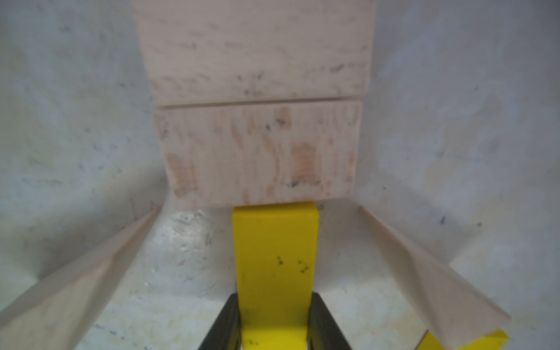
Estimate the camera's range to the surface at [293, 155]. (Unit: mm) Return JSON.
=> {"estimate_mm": 59}
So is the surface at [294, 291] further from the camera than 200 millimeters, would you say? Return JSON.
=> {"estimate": false}
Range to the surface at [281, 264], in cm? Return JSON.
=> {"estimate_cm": 7.2}
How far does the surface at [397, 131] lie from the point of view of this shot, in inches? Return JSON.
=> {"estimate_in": 2.9}
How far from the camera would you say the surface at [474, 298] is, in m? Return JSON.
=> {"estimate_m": 0.071}
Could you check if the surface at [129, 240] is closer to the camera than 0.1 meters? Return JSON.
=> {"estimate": true}
